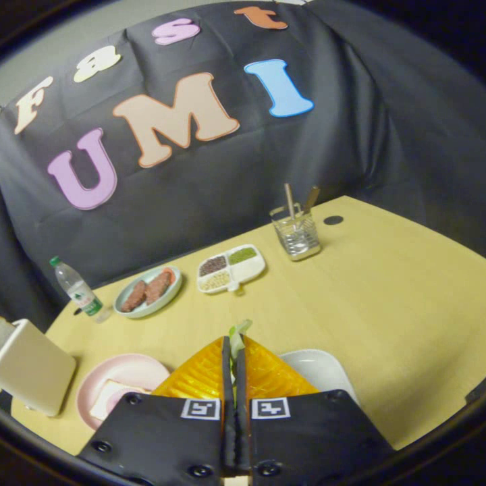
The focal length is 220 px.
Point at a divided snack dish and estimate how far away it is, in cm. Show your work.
Location: (221, 274)
Edge pixels: (197, 283), (263, 257)
Span in pixels = sqrt((263 - 197)**2 + (283 - 257)**2) = 71 px
Actual span ~ 16.7 cm
Distance from the camera = focal length * actual span / span in pixels = 220 * 16.7 / 71 = 51.7 cm
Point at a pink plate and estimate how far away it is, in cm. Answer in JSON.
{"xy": [137, 370], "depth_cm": 28.4}
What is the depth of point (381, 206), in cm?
74.9
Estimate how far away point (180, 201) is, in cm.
74.2
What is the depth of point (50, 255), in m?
0.753
